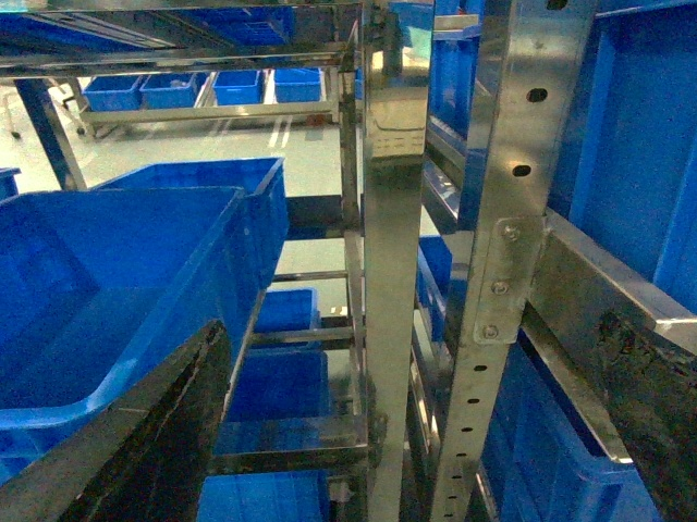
From this vantage point, how far off is pixel (555, 461)? Tell me briefly.
I'd say 0.452 meters.

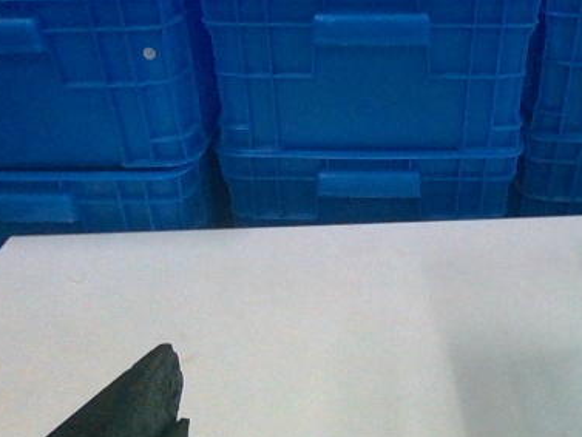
From this vantage point, how far off is pixel (488, 25)? Tell me briefly.
I'd say 0.543 meters.

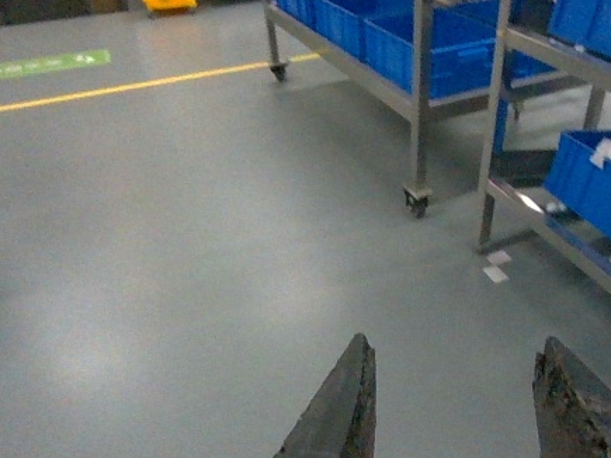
From this vantage point, how far off is pixel (305, 20)? Tell me briefly.
I'd say 2.416 meters.

